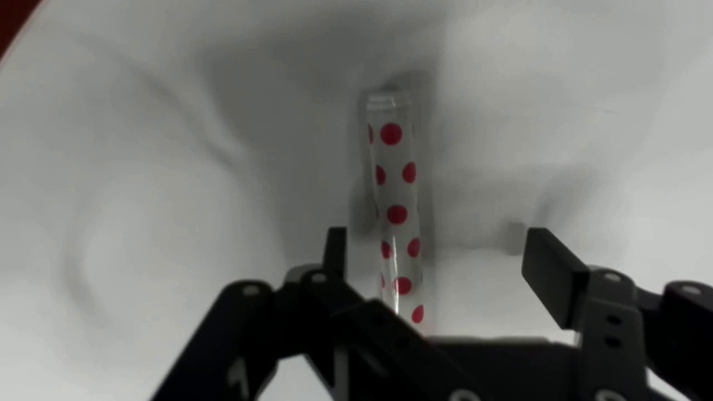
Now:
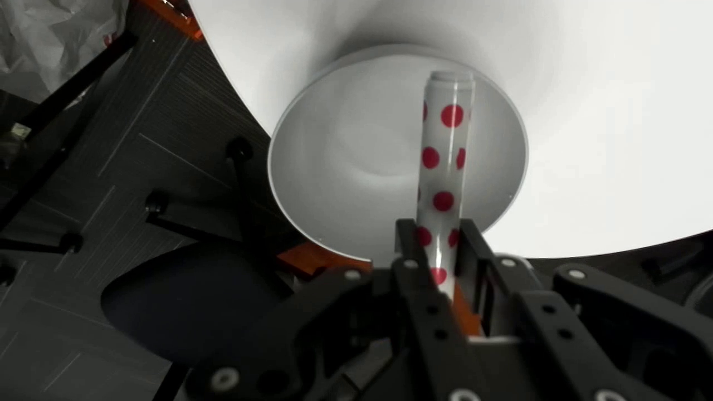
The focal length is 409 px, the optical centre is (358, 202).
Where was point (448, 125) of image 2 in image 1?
moved
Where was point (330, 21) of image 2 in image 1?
out of view
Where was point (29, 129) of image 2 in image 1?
out of view
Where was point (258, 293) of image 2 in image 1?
out of view
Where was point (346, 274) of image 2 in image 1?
on the gripper
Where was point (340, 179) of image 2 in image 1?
out of view
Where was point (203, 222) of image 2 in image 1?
out of view
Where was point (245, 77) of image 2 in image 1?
out of view
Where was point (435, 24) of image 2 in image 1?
out of view
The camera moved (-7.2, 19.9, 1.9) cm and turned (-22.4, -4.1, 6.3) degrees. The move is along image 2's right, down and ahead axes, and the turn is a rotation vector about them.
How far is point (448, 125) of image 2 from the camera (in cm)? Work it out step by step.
Same point in image 1: it moved, so can't triangulate
Depth ≈ 14.5 cm
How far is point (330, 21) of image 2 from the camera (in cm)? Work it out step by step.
Same point in image 1: out of view, so can't triangulate
Depth ≈ 27.0 cm
